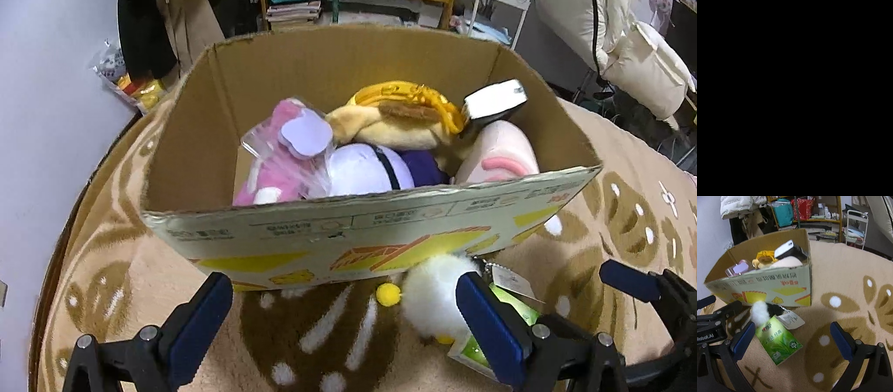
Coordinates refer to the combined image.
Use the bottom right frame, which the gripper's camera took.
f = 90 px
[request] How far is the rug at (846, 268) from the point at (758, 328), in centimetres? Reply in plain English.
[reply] The straight-line distance between the rug at (846, 268) and the point at (758, 328) is 27 centimetres.
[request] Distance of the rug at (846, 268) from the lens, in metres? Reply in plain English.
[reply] From the viewpoint of this photo, the rug at (846, 268) is 0.24 metres away.
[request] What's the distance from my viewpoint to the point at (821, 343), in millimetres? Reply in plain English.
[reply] Measured from the camera, the point at (821, 343) is 150 millimetres away.
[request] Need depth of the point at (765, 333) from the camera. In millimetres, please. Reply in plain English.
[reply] The point at (765, 333) has a depth from the camera of 142 millimetres.
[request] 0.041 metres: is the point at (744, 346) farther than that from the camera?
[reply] Yes.
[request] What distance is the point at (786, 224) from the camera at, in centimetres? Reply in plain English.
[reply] From where the picture was taken, the point at (786, 224) is about 77 centimetres away.
